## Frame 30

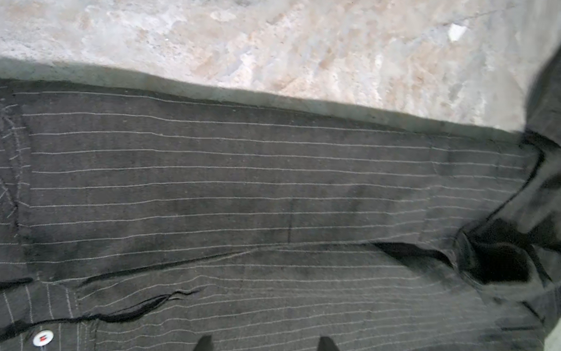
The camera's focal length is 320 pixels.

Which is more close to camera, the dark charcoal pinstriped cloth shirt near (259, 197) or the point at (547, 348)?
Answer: The dark charcoal pinstriped cloth shirt near (259, 197).
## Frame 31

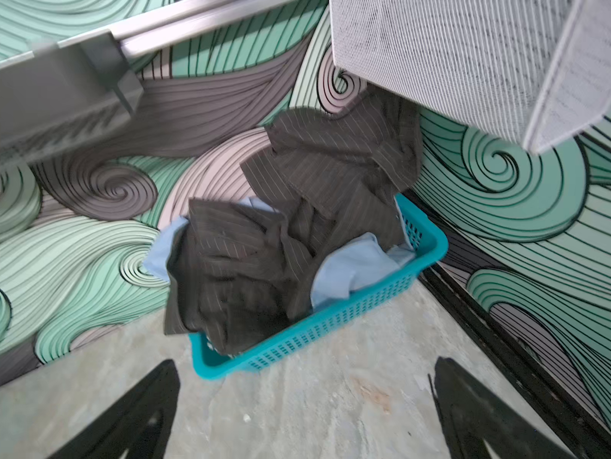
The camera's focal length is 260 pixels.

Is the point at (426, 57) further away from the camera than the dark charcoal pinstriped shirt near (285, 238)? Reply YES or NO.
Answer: NO.
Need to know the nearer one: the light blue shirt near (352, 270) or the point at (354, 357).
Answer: The light blue shirt near (352, 270).
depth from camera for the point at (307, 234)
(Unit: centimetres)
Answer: Approximately 38.9 cm.
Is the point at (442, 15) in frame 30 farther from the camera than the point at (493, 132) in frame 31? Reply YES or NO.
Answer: YES.
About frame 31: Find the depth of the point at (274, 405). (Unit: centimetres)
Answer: Approximately 35.2 cm.
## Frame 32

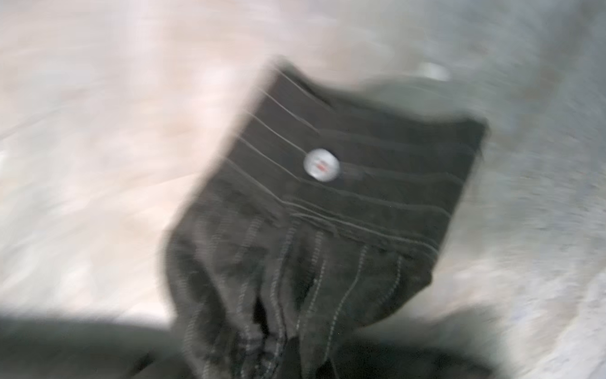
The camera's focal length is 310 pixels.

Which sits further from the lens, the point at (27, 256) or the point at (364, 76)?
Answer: The point at (27, 256).
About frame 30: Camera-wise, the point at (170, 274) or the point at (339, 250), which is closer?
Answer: The point at (170, 274).
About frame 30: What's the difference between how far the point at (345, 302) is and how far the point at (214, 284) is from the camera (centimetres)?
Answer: Approximately 5.4 cm.
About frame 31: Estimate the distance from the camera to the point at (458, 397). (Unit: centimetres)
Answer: Approximately 8.0 cm.
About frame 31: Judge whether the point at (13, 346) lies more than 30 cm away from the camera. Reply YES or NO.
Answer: YES.
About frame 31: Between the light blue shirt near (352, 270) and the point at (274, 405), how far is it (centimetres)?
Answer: Approximately 22.0 cm.
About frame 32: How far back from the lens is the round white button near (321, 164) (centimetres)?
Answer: Approximately 13.8 cm.
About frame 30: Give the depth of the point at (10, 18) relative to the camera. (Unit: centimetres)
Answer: Approximately 17.5 cm.
